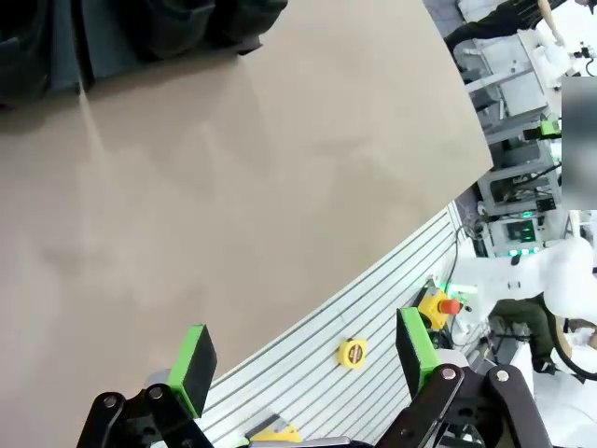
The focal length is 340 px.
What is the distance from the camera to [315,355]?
0.630 m

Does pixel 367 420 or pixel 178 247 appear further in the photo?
pixel 367 420

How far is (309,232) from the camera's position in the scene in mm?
476

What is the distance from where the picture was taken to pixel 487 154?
841 millimetres

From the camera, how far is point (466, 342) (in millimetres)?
902

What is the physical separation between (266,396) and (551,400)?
9.139 ft

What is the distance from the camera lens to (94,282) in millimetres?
316

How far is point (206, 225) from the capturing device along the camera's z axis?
395mm

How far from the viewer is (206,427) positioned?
494mm

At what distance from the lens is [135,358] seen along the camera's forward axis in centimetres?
33.0

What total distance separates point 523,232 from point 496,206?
0.369 m

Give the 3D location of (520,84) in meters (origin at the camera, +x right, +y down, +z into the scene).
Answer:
(2.617, -1.711, 3.137)

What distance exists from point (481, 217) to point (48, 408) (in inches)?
115.53

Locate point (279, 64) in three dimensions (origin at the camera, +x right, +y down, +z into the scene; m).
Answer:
(-0.030, -0.251, 0.476)

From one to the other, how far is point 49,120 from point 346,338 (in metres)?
0.639

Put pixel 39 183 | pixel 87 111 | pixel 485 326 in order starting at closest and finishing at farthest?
pixel 39 183
pixel 87 111
pixel 485 326

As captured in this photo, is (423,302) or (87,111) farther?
(423,302)

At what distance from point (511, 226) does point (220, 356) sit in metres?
2.964

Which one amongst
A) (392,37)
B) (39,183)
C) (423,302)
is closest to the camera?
(39,183)

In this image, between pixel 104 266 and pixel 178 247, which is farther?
pixel 178 247

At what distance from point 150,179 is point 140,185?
0.014 meters

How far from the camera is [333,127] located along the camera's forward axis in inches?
20.54

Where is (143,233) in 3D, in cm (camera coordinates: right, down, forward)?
(-17.4, 0.4, 35.2)
